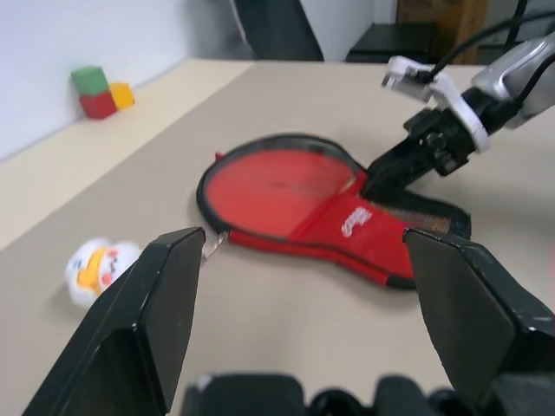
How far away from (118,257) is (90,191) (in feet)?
0.631

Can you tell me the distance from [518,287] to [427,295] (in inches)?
1.05

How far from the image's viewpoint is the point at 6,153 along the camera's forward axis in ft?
1.722

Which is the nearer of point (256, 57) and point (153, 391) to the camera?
point (153, 391)

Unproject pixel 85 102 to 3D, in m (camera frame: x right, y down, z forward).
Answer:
(-0.337, -0.190, 0.593)

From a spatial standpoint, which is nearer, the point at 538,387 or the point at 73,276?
the point at 538,387

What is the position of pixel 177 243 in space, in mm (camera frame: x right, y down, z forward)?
(-24, 8, 82)

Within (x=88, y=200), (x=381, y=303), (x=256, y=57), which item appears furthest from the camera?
(x=256, y=57)

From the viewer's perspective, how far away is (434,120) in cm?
29.4

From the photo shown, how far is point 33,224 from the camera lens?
0.385 m

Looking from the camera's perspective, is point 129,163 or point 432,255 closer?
point 432,255

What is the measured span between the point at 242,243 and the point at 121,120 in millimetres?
421

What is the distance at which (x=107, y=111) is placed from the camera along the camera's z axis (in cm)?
60.7

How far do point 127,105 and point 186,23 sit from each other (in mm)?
310

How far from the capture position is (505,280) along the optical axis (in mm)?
67

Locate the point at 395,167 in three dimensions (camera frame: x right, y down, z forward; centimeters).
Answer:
(10.9, -4.0, 31.5)

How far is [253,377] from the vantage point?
5.3cm

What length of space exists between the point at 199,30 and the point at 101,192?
602 millimetres

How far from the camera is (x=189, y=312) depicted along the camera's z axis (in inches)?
3.37

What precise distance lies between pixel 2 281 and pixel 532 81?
1.619ft

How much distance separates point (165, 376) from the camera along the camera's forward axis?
6.7cm

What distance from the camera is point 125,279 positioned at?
6.8cm

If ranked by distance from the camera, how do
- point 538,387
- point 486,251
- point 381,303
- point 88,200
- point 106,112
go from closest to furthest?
point 538,387
point 486,251
point 381,303
point 88,200
point 106,112
